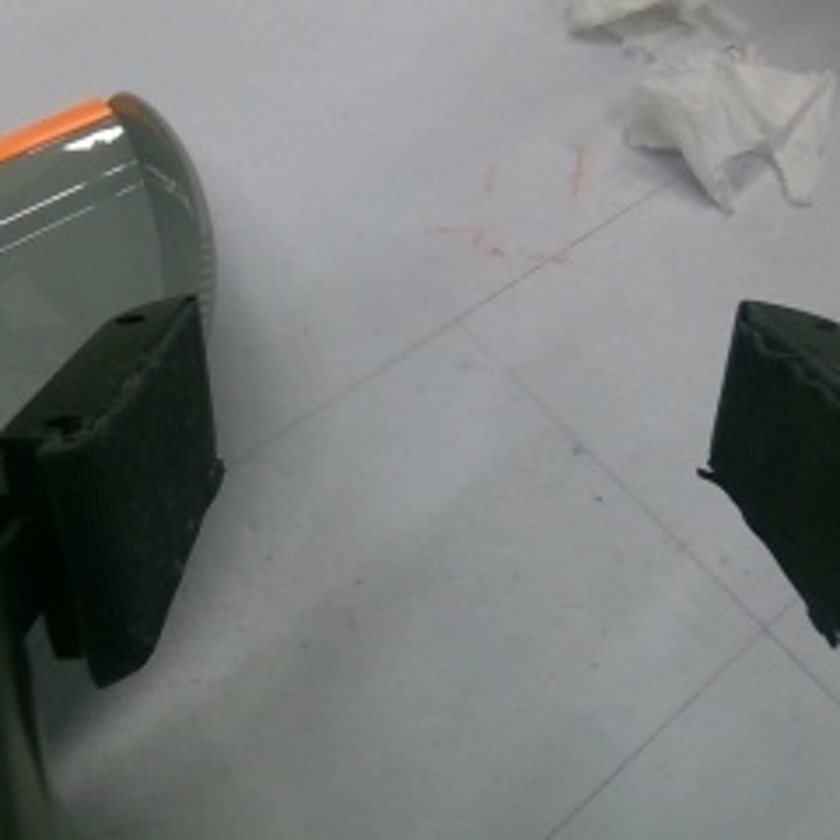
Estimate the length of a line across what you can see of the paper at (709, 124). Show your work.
True span ~ 5.4 cm
Edge pixels: (635, 110), (824, 148)
Span in pixels = sqrt((824 - 635)**2 + (148 - 110)**2) = 193 px
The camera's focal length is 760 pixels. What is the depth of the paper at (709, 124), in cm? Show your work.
Depth = focal length * true span / span in pixels = 760 * 5.4 / 193 = 21.3 cm
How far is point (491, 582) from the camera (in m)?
0.150
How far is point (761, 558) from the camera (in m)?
0.151
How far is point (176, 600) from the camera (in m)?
0.149
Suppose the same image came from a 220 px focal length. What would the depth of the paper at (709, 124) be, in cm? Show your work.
Depth = focal length * true span / span in pixels = 220 * 5.4 / 193 = 6.2 cm
